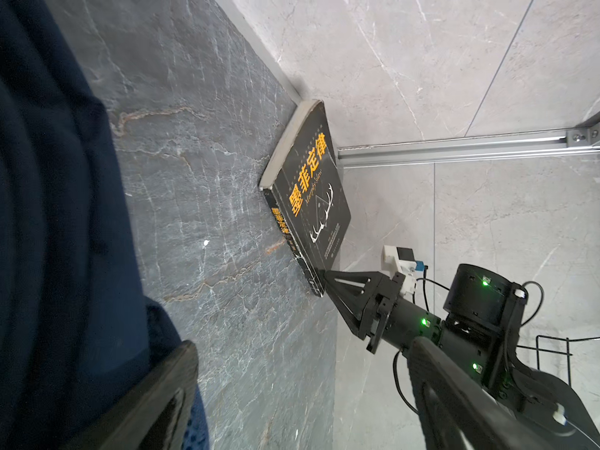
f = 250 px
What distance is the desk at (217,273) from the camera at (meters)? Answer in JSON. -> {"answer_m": 0.181}
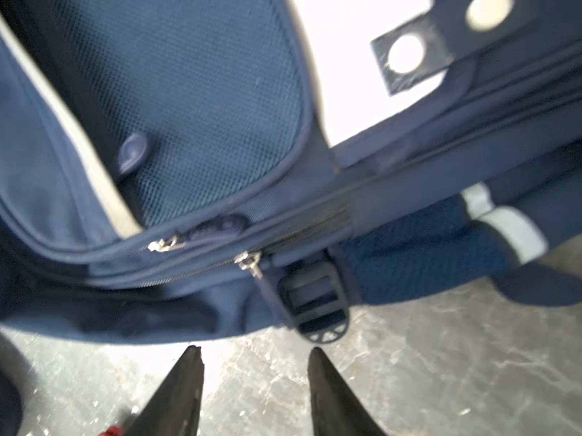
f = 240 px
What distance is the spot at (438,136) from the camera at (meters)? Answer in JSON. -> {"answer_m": 0.119}
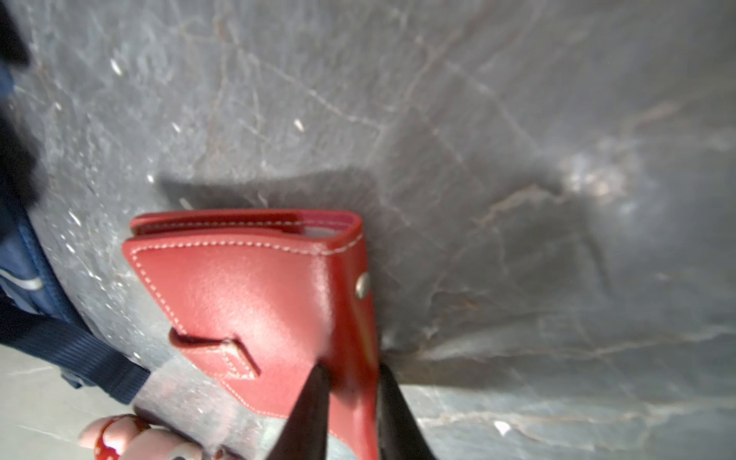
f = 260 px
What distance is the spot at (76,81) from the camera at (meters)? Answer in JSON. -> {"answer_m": 0.076}
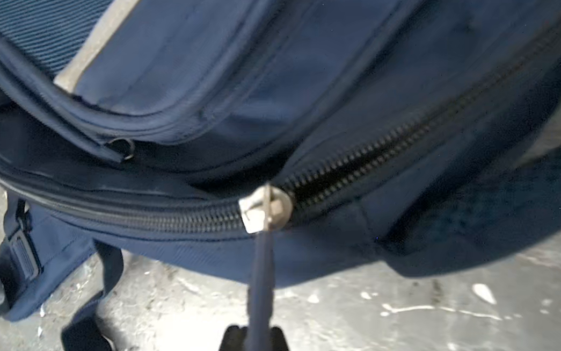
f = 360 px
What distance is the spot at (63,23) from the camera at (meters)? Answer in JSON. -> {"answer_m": 0.133}
